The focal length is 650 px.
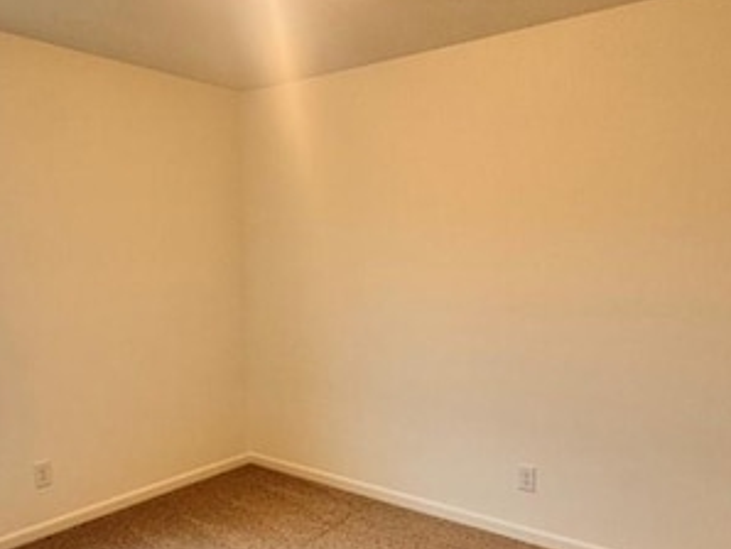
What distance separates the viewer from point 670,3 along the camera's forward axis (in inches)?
107

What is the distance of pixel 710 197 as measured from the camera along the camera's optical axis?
263 cm

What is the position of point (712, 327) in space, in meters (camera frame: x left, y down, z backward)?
(-1.34, 0.23, -2.63)

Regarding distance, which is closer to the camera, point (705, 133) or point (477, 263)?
point (705, 133)

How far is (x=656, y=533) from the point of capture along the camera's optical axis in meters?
2.75

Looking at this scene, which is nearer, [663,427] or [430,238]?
[663,427]

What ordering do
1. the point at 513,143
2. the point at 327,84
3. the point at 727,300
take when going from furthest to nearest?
1. the point at 327,84
2. the point at 513,143
3. the point at 727,300

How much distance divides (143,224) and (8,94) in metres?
0.89

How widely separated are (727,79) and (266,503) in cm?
289

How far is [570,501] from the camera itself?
9.73ft

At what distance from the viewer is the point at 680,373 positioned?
2700mm

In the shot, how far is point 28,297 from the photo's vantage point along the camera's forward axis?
3.02 metres

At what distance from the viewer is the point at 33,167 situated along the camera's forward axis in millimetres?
3042

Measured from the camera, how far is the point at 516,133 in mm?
3106

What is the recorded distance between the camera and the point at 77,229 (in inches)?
127

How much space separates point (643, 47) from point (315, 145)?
173 cm

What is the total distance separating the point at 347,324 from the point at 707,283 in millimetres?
1816

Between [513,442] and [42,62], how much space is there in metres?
2.84

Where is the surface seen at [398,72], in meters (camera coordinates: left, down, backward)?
(-0.15, -0.98, -3.45)

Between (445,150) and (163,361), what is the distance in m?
1.93

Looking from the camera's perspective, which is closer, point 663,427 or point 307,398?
point 663,427

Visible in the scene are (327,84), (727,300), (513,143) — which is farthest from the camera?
(327,84)

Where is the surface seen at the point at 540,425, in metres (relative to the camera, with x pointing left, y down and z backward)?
(-0.82, 0.73, -3.06)
